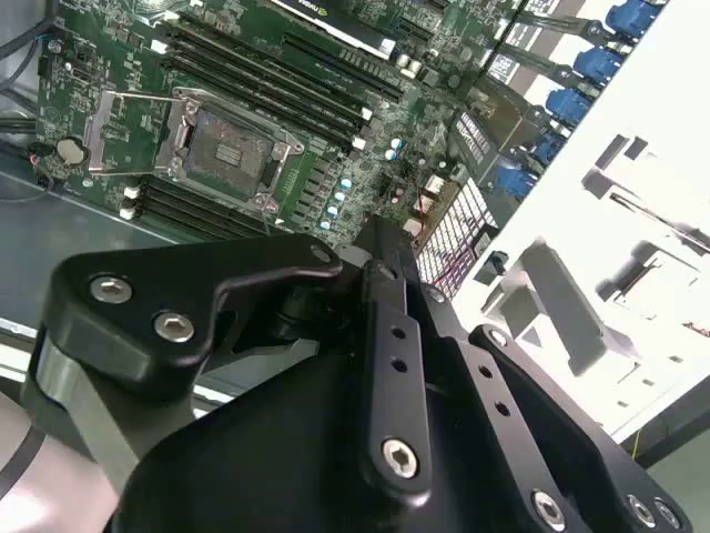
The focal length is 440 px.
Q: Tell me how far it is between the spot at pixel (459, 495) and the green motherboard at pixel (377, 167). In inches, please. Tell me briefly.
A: Best guess: 11.7 inches.
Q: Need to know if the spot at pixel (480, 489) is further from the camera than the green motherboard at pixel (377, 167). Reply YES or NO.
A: NO
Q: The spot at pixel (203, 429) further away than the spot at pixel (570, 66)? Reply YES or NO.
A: NO
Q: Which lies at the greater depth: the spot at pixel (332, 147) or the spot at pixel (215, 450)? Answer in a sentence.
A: The spot at pixel (332, 147) lies farther out.
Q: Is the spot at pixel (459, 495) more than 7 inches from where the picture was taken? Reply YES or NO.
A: NO
